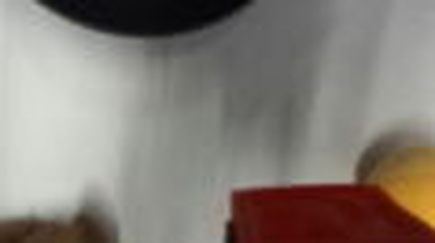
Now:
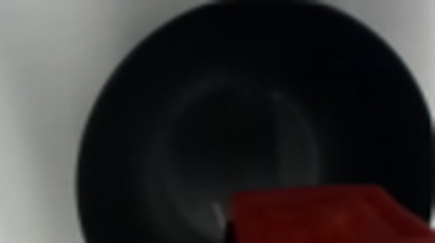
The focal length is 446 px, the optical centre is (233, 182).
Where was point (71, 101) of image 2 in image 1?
out of view
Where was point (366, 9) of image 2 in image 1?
out of view
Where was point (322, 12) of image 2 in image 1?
out of view
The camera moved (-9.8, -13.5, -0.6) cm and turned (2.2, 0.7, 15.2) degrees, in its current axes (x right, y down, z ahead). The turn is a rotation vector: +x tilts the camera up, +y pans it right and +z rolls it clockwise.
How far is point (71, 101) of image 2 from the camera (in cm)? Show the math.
Match in image 1: out of view, so can't triangulate
Depth by eye ≈ 25.4 cm
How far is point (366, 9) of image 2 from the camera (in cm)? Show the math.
Match in image 1: out of view, so can't triangulate
Depth by eye ≈ 26.8 cm
